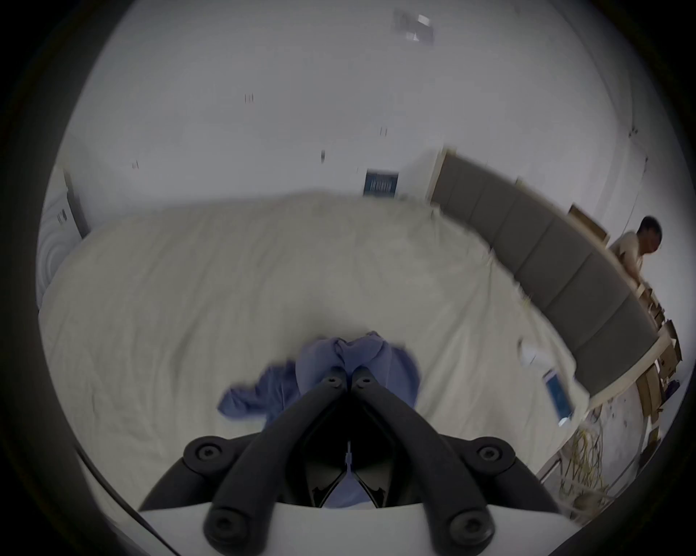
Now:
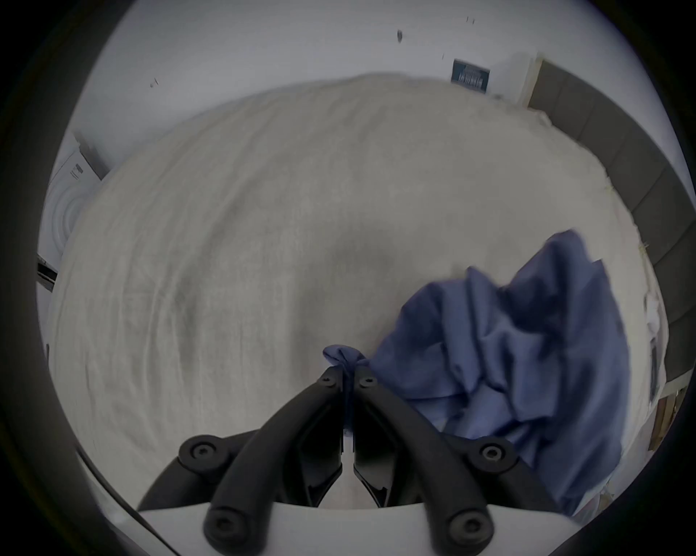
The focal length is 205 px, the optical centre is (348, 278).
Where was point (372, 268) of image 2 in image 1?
[261, 358]
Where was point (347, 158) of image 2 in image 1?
[258, 298]
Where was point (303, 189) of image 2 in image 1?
[236, 318]
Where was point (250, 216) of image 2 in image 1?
[213, 330]
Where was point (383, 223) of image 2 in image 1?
[268, 338]
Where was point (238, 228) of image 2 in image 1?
[208, 336]
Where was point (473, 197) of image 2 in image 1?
[317, 319]
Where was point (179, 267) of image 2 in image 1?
[180, 350]
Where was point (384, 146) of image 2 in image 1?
[279, 288]
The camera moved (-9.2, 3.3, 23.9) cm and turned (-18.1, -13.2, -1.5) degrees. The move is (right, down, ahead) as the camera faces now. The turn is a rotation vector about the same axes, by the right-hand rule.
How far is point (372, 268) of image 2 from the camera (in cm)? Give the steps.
Match in image 1: (261, 358)
Lens distortion: too large to triangulate
Depth by eye: about 14.3 cm
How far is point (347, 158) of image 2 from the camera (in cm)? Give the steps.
Match in image 1: (258, 298)
Lens distortion: too large to triangulate
Depth by eye: about 19.8 cm
